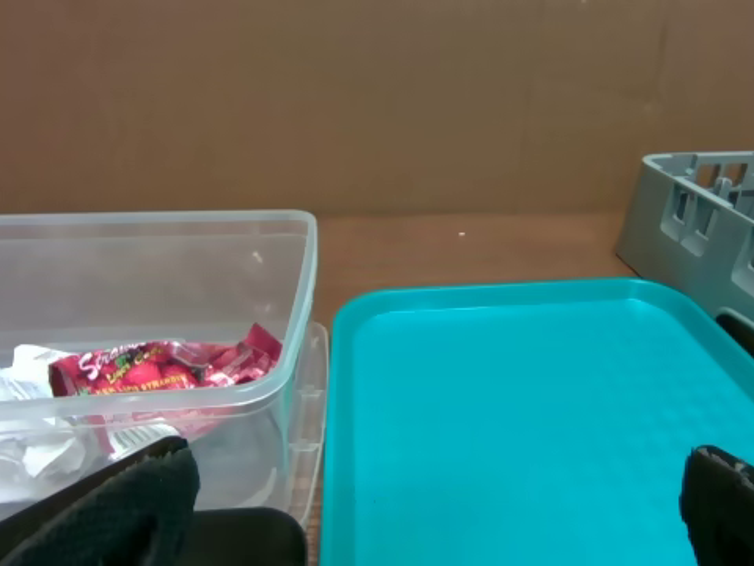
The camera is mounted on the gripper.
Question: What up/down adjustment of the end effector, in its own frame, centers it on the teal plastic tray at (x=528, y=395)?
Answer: Move 15.2 centimeters down.

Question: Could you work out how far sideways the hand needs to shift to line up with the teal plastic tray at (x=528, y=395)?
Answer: My estimate is 6.1 centimeters to the right.

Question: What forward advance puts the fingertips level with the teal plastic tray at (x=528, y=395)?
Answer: 21.3 centimeters more.

